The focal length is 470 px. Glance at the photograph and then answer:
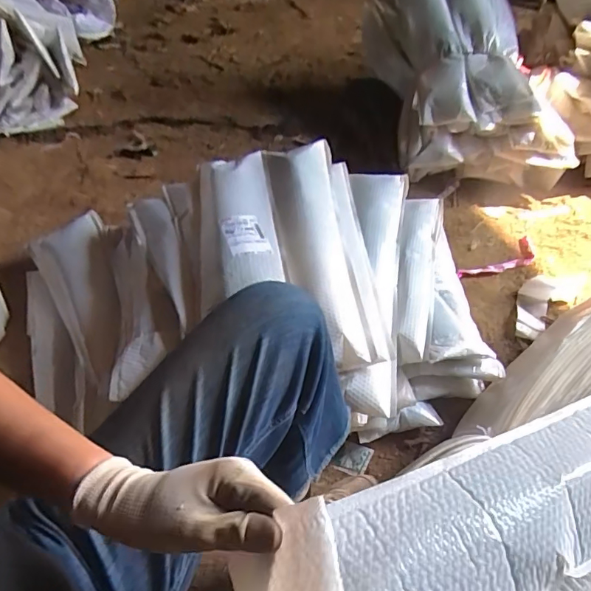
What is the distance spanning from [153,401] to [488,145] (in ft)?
4.015

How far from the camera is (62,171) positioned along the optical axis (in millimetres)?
1572

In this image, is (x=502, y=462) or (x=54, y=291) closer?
(x=502, y=462)

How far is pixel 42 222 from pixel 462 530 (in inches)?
51.75

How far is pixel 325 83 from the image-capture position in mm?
1873

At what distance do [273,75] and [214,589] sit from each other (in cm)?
183.9

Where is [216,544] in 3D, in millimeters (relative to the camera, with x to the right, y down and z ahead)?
(-48, 155, 284)

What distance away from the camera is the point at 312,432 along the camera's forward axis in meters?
0.586

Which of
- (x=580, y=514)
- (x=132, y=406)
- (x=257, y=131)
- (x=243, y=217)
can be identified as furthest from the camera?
(x=257, y=131)

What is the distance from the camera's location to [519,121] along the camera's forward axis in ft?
4.303

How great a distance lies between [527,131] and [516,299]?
0.506 meters

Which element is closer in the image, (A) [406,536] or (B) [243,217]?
(A) [406,536]

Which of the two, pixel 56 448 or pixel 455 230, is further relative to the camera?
pixel 455 230

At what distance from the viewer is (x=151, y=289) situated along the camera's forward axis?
3.159ft

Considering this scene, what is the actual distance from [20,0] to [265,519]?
7.308 feet

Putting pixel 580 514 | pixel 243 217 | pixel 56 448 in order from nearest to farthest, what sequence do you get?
pixel 56 448
pixel 580 514
pixel 243 217

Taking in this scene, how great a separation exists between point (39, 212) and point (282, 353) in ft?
3.768

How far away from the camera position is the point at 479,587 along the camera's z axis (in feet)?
1.153

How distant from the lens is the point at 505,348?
1.028 metres

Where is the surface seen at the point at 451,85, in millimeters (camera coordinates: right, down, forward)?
(439, -568, 1347)

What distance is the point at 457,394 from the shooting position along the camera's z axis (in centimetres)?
90.5

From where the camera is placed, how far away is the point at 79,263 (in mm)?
1197

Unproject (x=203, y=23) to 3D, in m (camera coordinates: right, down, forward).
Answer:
(-0.377, -1.183, 2.422)
